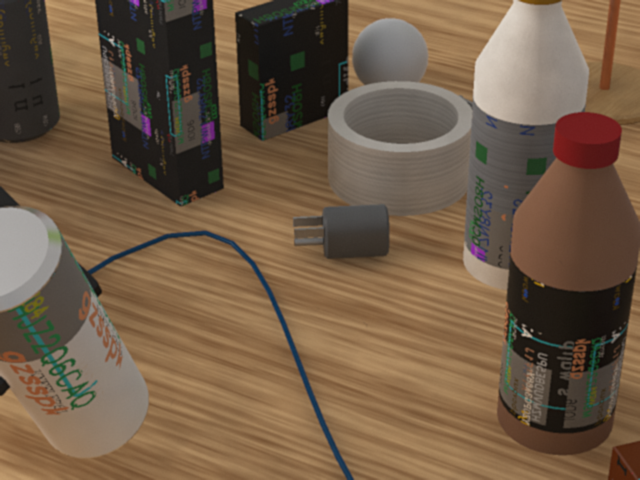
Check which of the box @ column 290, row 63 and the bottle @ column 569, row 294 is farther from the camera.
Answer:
box
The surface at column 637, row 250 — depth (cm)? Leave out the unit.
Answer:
63.8
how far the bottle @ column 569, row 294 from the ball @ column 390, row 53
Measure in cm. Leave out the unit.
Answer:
38.4
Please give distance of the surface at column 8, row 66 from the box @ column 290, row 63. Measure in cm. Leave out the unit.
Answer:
19.3
